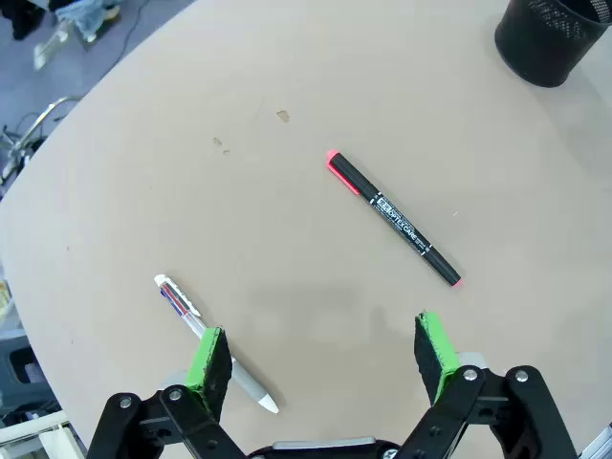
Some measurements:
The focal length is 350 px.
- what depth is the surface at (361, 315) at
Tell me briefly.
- About 24 cm.
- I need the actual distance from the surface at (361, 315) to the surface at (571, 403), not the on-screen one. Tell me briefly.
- Roughly 21 cm.
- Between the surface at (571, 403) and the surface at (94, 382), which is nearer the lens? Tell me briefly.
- Closer: the surface at (571, 403)
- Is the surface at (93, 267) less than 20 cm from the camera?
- No
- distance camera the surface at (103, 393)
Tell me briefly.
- The surface at (103, 393) sits about 27 cm away.
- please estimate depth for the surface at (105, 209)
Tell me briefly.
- 29 cm from the camera.
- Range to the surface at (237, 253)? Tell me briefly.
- It's roughly 26 cm from the lens.
